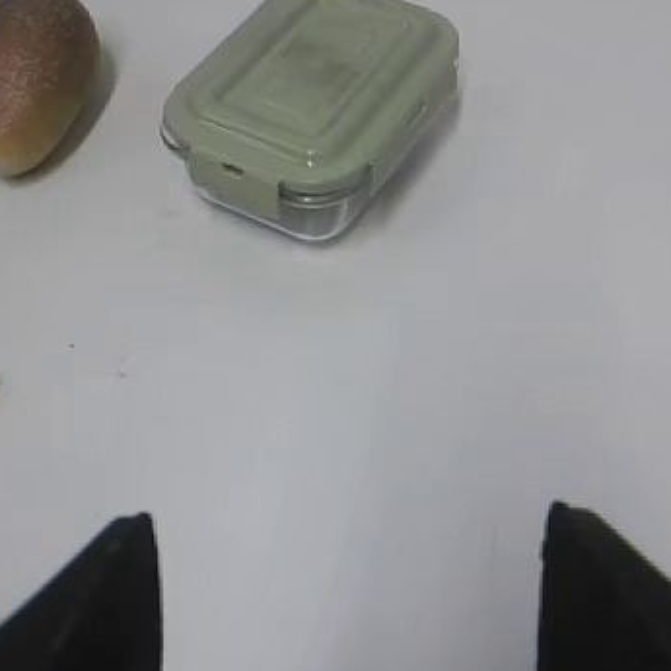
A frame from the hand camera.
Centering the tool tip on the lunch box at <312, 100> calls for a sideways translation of 10 mm left.
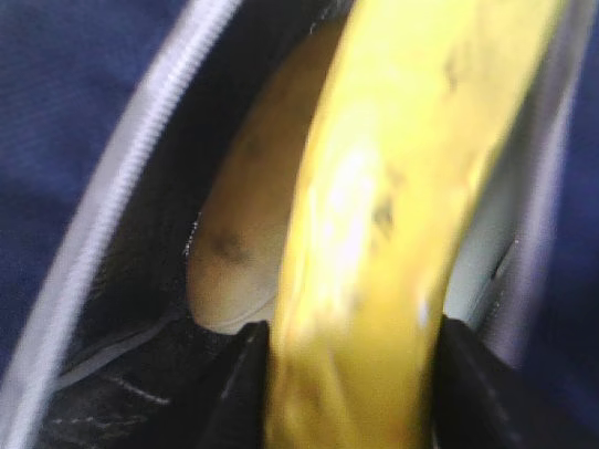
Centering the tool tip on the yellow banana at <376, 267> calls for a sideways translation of 4 mm right.
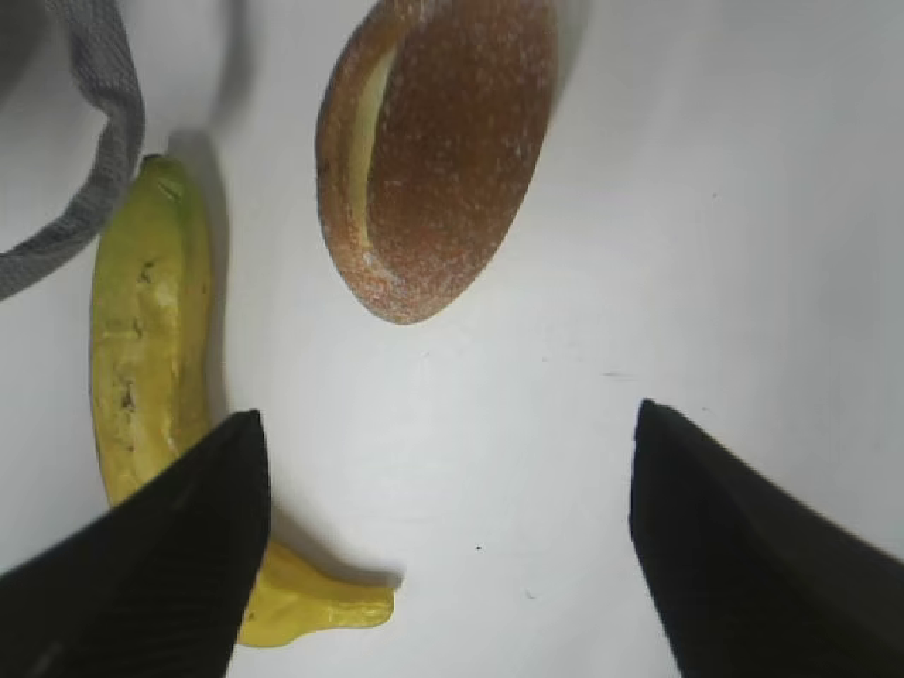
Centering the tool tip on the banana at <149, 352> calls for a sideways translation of 107 mm left.
